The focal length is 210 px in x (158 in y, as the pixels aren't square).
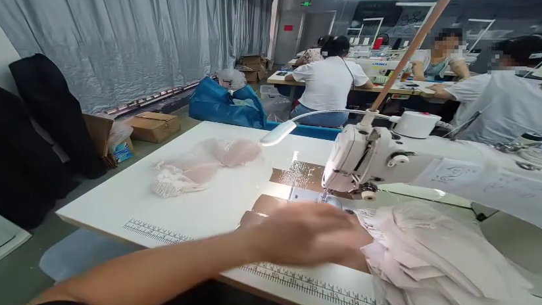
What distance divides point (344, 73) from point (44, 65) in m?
1.626

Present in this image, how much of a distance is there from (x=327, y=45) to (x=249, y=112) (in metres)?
1.034

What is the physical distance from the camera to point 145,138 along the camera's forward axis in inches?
66.98

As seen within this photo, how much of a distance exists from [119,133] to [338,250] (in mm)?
1718

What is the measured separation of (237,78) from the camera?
11.002 ft

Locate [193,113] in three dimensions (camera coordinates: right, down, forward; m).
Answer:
(-0.290, -0.193, 0.734)

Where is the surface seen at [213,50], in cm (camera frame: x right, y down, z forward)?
(-92.8, -219.1, 315.5)

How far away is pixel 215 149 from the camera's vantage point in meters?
0.532

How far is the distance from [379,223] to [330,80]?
47.48 inches

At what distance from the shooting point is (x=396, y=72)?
241 mm

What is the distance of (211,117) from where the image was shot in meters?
0.729

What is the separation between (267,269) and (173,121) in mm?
2032

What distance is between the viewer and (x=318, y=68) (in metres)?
1.327

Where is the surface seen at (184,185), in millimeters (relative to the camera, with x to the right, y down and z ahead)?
(-174, 87, 402)

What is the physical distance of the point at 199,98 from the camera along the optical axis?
29.20 inches

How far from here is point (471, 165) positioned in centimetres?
28.0

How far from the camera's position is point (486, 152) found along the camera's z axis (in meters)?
0.286

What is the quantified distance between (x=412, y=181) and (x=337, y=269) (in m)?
0.190
